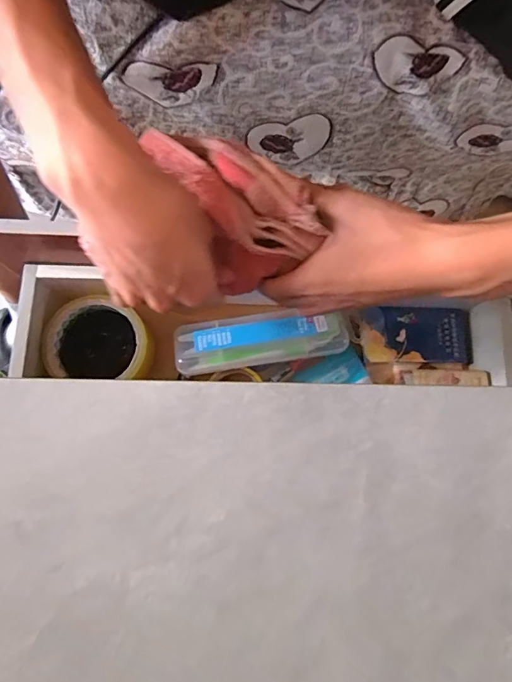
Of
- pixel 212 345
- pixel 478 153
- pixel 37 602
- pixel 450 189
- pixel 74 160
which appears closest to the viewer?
pixel 37 602

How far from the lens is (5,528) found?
0.176 metres

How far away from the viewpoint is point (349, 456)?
0.186 metres

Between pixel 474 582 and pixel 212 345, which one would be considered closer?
pixel 474 582

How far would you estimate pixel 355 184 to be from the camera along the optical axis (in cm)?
58.7

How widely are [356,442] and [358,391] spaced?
0.022 m

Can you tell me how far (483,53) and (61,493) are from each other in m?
0.466

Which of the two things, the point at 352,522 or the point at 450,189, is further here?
the point at 450,189

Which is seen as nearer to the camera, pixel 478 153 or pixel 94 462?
pixel 94 462

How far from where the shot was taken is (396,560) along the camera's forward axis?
179 millimetres

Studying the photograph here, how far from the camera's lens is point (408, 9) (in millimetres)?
378

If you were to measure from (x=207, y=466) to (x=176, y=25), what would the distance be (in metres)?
0.364

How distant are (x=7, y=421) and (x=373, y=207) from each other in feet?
0.735

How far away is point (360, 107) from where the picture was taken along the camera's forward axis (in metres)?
0.438

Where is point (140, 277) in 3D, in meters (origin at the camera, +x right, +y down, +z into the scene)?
(-0.071, -0.039, 0.272)

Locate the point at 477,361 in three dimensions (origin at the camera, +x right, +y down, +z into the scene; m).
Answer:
(0.215, 0.020, 0.431)

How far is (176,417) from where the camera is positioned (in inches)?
7.35

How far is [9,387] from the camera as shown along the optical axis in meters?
0.186

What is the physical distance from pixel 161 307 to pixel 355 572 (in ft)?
0.637

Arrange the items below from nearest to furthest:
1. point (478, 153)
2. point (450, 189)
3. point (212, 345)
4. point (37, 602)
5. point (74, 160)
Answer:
point (37, 602) → point (74, 160) → point (212, 345) → point (478, 153) → point (450, 189)

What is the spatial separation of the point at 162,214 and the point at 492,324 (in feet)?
1.127

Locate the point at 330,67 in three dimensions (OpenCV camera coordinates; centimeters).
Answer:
(6.7, -24.7, 40.2)

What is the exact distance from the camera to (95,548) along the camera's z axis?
176mm
